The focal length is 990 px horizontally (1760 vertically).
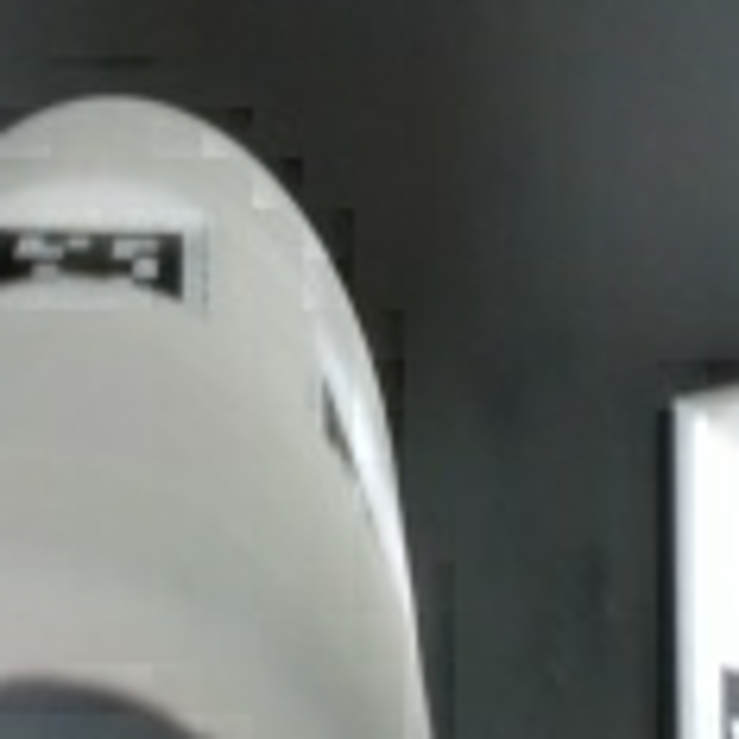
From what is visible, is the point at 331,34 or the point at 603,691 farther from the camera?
the point at 603,691

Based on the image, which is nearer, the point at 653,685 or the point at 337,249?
the point at 337,249

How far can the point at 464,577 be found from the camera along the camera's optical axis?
0.230 metres

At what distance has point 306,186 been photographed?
21.5 cm

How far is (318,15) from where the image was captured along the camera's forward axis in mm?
212

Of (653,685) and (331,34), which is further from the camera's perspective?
(653,685)

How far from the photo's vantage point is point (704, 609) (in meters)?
0.235

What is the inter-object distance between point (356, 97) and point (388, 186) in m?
0.013

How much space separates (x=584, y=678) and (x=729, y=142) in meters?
0.078

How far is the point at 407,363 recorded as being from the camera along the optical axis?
22.3cm

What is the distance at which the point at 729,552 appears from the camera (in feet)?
0.763

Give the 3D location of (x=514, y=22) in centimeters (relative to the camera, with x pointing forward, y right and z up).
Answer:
(22.0, 3.2, 4.2)

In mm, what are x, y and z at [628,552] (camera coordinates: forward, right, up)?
(237, 62, -25)

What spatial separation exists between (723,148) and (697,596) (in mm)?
59

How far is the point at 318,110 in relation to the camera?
21.4 cm

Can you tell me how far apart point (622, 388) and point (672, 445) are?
1.5 cm

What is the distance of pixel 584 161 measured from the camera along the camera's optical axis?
0.225 meters

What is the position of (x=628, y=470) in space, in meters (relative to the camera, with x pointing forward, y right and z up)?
(0.235, 0.061, -0.013)

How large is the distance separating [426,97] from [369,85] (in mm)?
13

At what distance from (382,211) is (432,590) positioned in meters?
0.051

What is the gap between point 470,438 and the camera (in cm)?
22.7
